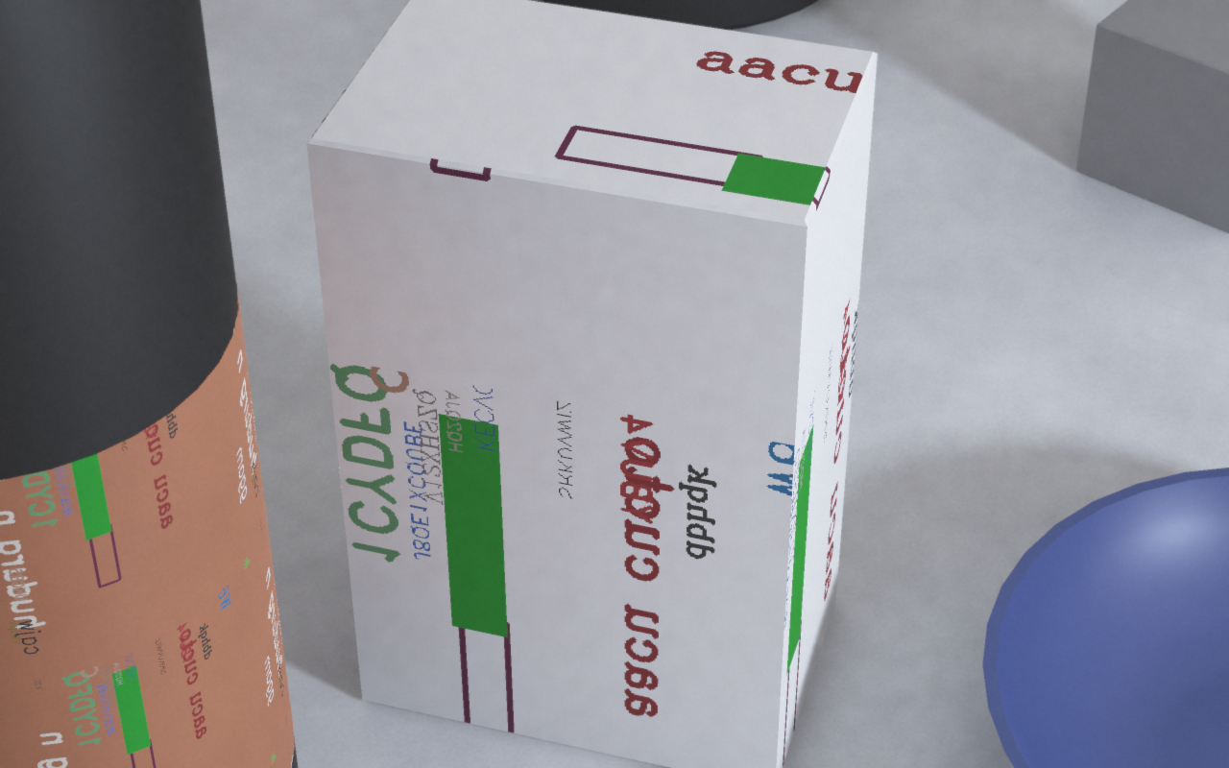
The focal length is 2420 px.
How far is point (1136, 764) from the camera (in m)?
0.55
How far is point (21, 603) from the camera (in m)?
0.42
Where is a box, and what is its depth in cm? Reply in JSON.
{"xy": [593, 370], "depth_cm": 48.6}
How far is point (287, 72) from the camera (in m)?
0.79
